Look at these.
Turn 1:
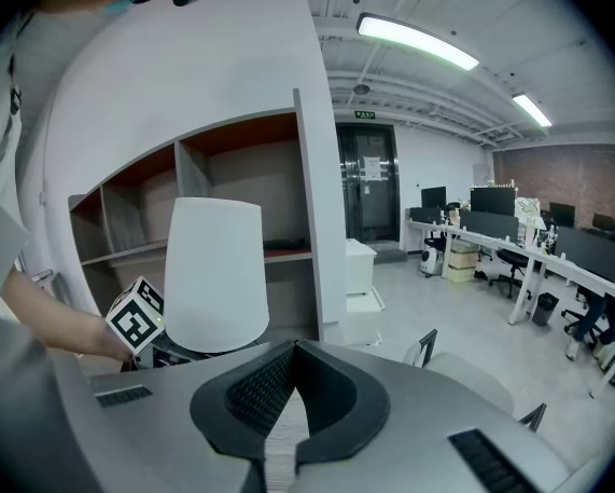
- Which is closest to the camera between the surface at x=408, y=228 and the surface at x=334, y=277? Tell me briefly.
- Should be the surface at x=334, y=277.
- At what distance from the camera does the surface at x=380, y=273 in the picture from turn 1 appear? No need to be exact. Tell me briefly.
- Close to 2.6 meters.
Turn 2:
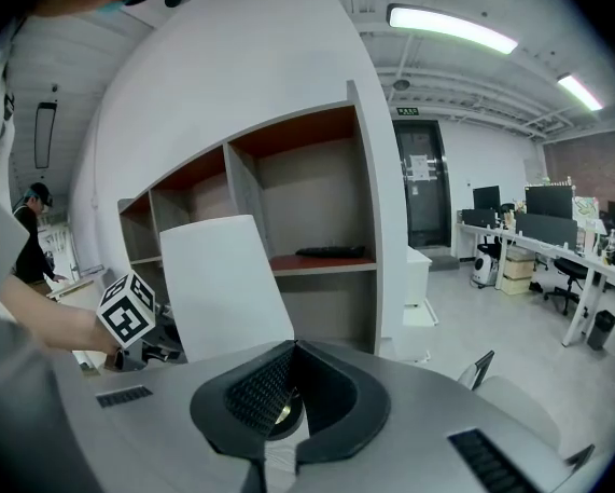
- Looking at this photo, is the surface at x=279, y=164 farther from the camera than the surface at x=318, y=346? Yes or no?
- Yes
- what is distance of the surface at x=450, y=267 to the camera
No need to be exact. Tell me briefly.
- It's about 2.4 meters away.
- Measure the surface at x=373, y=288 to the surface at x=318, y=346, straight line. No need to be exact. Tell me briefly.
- roughly 0.3 meters
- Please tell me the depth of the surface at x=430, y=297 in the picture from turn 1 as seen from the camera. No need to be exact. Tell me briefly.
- It's 1.8 meters away.
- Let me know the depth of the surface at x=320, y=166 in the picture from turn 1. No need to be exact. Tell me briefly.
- It's 0.4 meters away.
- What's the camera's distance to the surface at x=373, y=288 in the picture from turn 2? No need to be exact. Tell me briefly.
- I'd say 0.3 meters.
